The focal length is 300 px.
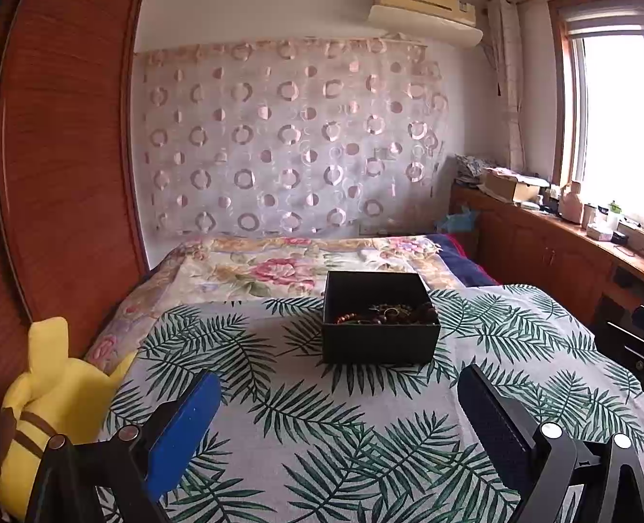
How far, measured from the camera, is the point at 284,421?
9.73 inches

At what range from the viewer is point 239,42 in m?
1.62

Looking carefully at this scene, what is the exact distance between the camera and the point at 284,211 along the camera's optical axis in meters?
2.15

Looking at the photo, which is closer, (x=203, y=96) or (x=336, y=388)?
(x=336, y=388)

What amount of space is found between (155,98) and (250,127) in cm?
79.3

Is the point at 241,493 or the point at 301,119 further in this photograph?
the point at 301,119

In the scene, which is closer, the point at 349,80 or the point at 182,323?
the point at 182,323

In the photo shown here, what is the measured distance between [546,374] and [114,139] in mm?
1435

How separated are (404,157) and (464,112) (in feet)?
2.20

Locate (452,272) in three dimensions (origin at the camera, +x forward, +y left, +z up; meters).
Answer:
(1.195, -0.564, -0.041)

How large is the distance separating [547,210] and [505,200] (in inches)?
11.56

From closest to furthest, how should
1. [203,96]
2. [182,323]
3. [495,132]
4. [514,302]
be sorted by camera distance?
1. [182,323]
2. [514,302]
3. [203,96]
4. [495,132]

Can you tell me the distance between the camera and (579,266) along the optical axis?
102.0cm

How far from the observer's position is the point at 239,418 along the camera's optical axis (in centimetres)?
24.9

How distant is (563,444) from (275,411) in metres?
0.26

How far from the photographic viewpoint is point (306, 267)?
4.106 feet

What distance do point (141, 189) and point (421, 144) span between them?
215.2cm

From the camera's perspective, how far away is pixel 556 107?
1.33 metres

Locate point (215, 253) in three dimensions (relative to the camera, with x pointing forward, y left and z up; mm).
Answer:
(1316, 497, 41)

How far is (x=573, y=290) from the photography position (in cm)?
106.1

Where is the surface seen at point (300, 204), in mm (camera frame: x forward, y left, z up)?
(2143, 162, 420)

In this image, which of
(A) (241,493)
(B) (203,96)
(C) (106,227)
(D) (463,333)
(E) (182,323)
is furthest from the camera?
(B) (203,96)

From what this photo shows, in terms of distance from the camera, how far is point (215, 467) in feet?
0.64
